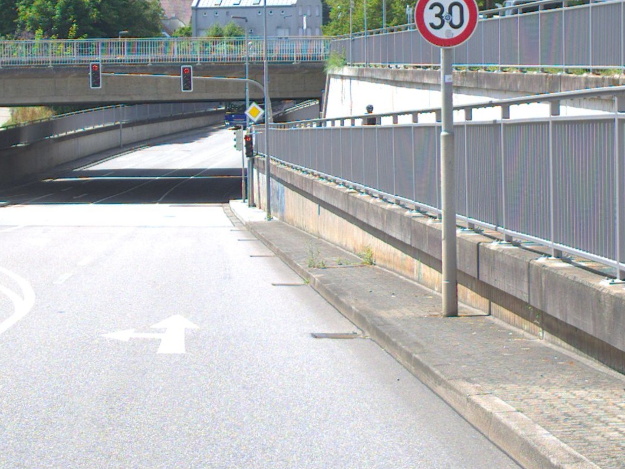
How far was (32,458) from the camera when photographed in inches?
420

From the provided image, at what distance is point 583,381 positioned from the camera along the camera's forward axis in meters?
13.1

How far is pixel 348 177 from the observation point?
42.2 meters

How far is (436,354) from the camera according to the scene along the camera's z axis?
1551 cm

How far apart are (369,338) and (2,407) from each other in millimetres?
6465

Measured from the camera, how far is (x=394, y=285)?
2427 centimetres

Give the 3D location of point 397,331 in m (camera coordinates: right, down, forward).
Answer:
(0.77, 0.88, 18.43)

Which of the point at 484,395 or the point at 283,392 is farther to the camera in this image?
the point at 283,392

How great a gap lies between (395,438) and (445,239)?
11135 millimetres

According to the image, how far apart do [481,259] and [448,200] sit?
4.00 meters

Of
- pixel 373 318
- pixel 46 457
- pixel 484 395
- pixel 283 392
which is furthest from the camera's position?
pixel 373 318

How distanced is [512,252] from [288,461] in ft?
24.7

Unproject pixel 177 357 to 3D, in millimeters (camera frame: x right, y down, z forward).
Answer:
(-1114, 1001, 16637)

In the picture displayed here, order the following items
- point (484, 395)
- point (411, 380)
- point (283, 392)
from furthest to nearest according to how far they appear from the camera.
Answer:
point (411, 380)
point (283, 392)
point (484, 395)

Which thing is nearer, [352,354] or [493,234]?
[352,354]

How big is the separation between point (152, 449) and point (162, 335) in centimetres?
768

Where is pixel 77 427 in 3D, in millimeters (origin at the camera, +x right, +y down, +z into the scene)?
(-1392, 1134, 11977)

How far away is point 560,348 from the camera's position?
50.9 feet

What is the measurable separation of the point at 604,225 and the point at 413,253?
41.9ft

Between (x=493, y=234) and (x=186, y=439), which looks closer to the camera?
(x=186, y=439)

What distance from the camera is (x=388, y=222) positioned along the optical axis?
31.4 metres

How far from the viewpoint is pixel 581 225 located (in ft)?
50.4

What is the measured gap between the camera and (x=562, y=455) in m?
9.91
